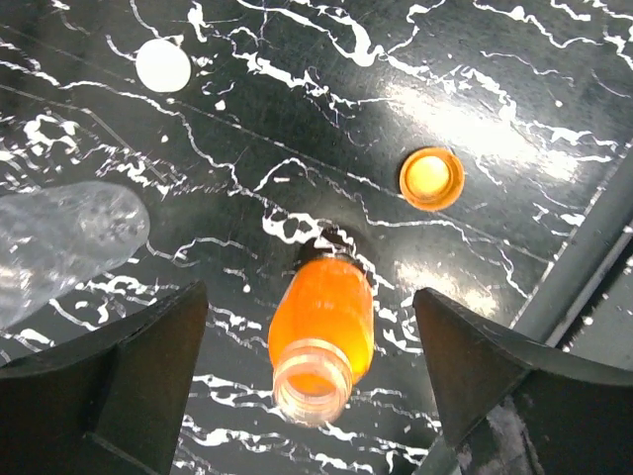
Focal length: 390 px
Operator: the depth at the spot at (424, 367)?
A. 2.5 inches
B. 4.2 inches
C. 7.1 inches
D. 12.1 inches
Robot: D.
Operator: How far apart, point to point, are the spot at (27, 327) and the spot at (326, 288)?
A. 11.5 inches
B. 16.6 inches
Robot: A.
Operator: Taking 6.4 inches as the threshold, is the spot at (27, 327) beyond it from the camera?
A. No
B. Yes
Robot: B.
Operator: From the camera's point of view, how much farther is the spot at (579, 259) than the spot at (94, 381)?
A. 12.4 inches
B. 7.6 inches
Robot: B.
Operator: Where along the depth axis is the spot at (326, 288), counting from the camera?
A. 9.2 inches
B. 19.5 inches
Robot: A.
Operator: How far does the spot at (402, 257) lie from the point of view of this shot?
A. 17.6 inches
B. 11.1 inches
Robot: B.
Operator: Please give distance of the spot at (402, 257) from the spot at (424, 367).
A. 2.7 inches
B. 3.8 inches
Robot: B.
